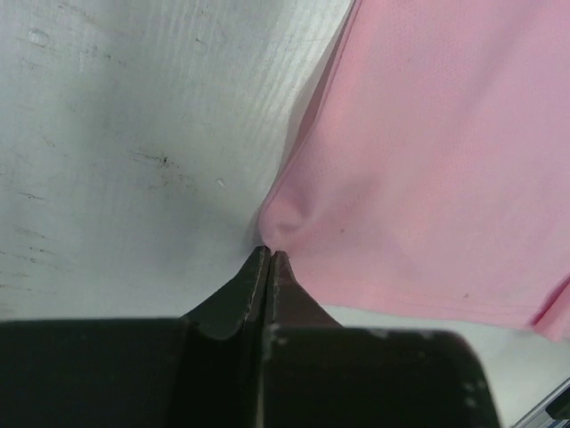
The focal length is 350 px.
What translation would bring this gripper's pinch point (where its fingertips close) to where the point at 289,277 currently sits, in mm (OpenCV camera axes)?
(7, 1, -41)

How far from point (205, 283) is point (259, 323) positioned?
0.09 metres

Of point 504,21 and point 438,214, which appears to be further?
point 438,214

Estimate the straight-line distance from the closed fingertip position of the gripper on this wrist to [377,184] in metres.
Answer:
0.06

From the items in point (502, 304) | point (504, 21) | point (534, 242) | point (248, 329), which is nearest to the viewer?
point (248, 329)

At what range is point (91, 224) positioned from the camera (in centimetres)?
12.9

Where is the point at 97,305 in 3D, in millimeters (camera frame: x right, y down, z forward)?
(-80, 38, 149)

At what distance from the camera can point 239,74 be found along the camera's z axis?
115mm

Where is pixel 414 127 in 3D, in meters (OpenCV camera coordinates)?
(0.054, -0.037, 0.143)

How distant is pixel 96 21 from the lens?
98mm

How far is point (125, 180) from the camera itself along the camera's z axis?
124mm

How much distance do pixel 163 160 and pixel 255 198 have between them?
3.8cm

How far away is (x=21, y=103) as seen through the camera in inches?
4.08

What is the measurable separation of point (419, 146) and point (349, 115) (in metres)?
0.04

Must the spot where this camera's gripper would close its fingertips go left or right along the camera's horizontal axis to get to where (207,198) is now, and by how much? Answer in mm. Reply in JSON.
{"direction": "left", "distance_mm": 24}

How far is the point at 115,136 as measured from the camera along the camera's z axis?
11.5cm

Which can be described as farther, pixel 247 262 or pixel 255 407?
pixel 247 262

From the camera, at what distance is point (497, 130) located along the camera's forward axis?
0.15 m

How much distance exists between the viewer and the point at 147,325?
3.3 cm

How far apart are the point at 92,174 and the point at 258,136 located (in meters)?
0.06

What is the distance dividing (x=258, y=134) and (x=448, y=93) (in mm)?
78

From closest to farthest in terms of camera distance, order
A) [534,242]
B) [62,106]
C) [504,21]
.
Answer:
1. [62,106]
2. [504,21]
3. [534,242]

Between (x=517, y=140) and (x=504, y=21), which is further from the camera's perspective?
(x=517, y=140)

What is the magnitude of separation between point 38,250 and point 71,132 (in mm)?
49

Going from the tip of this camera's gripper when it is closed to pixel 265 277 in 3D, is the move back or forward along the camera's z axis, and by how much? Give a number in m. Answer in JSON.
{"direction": "back", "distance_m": 0.040}

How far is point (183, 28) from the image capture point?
104mm

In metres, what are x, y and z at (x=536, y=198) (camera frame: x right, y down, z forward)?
(0.136, -0.011, 0.186)
